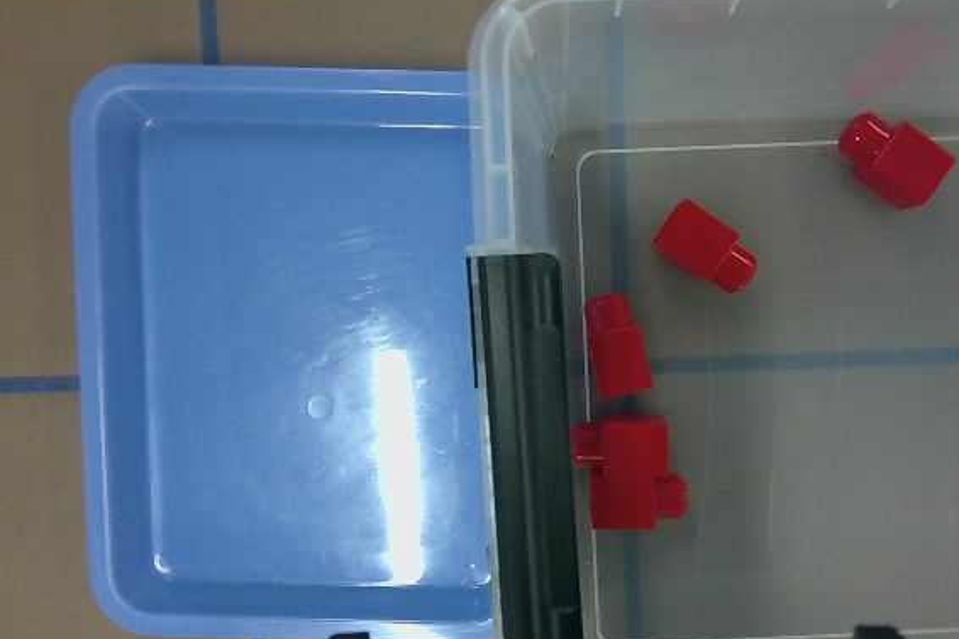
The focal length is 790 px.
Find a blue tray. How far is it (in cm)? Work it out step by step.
Position in the image: (283, 466)
Edges: (268, 69), (292, 636)
Apparent size = √((292 - 268)² + (636 - 69)²) = 568 px
Physical size ≈ 33.1 cm
Depth = focal length · physical size / apparent size = 790 · 33.1 / 568 = 46.0 cm
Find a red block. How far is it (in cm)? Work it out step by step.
Position in the image: (902, 165)
Edges: (847, 124), (936, 189)
Apparent size = √((936 - 847)² + (189 - 124)²) = 110 px
Physical size ≈ 6.1 cm
Depth = focal length · physical size / apparent size = 790 · 6.1 / 110 = 43.8 cm
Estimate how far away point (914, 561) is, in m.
0.490
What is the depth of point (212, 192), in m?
0.473
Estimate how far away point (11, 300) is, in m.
0.482
